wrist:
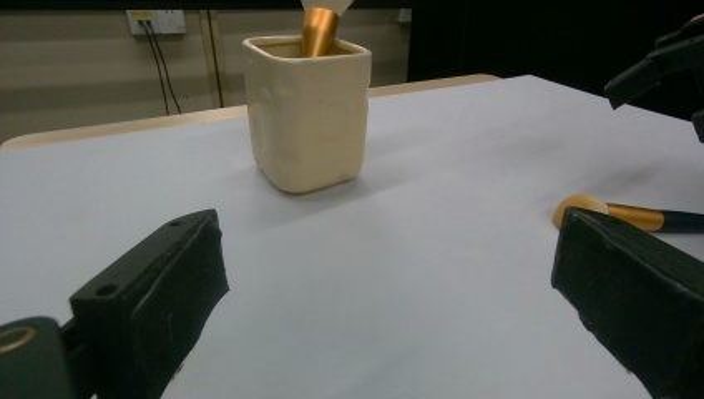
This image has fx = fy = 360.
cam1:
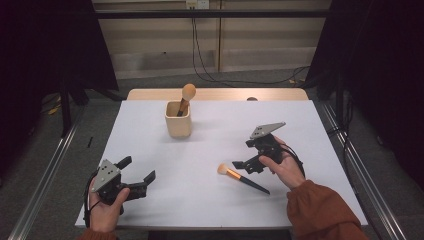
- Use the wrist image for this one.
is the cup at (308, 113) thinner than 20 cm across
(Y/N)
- Y
